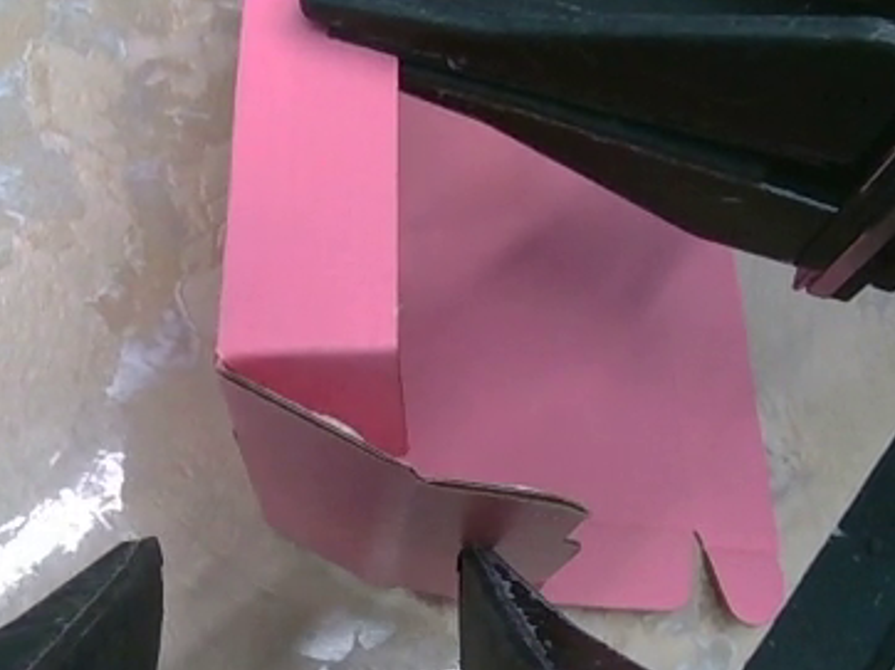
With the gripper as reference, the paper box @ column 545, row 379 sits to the right.
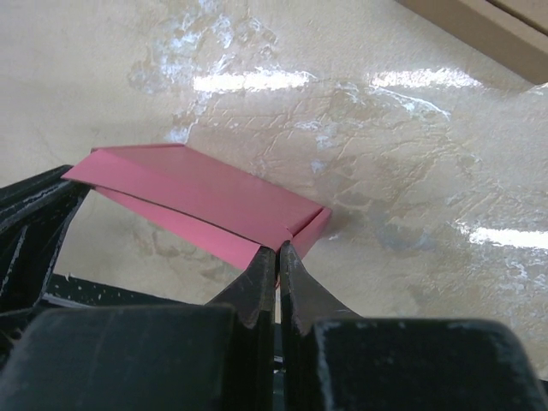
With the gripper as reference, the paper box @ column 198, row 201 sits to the left.
